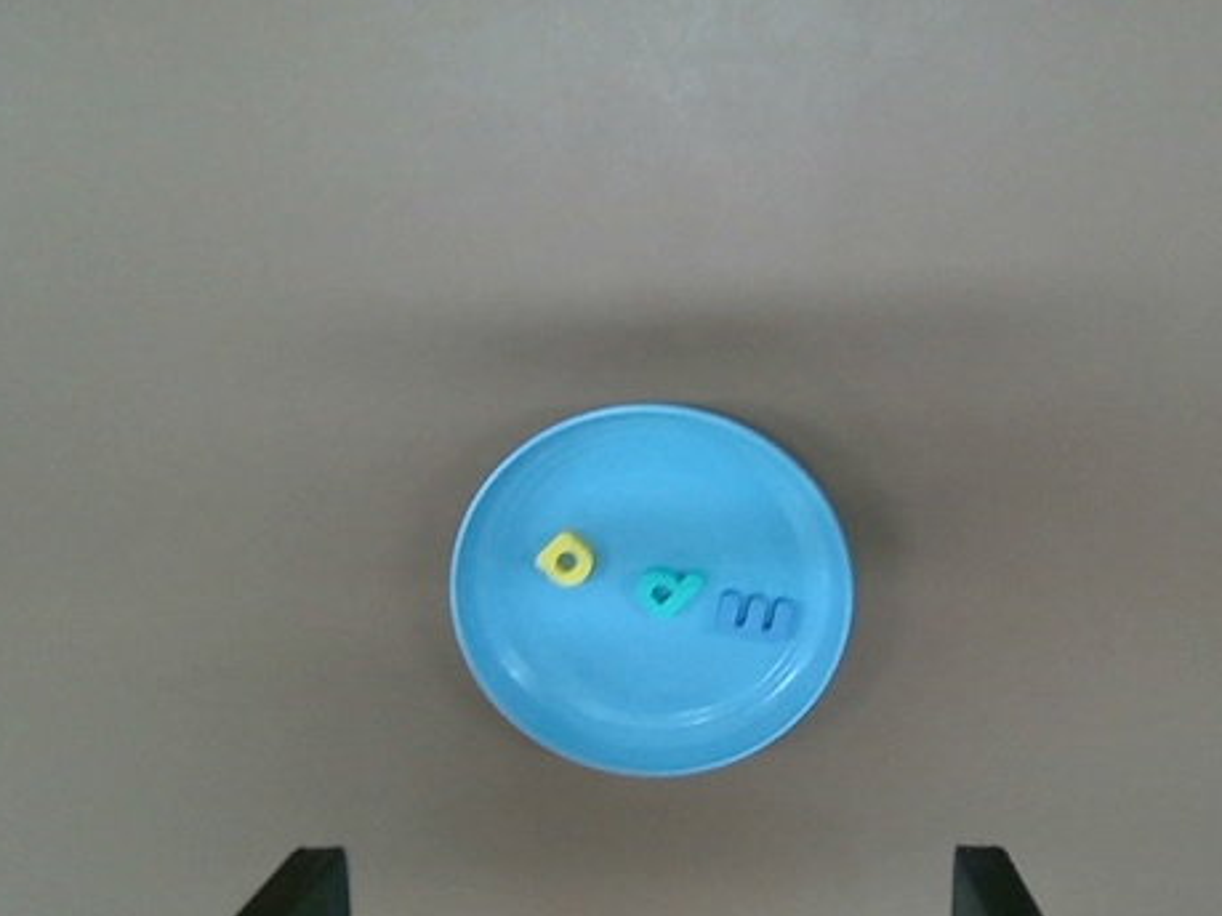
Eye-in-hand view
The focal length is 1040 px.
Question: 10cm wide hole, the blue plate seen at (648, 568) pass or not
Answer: no

